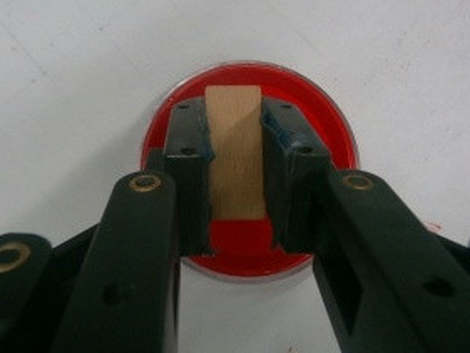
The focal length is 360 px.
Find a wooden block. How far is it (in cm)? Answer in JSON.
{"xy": [233, 102], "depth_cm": 10.1}
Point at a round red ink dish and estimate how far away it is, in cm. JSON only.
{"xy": [245, 261], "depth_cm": 12.4}
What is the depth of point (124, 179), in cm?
7.8
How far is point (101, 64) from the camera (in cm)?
15.0
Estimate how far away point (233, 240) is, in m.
0.12
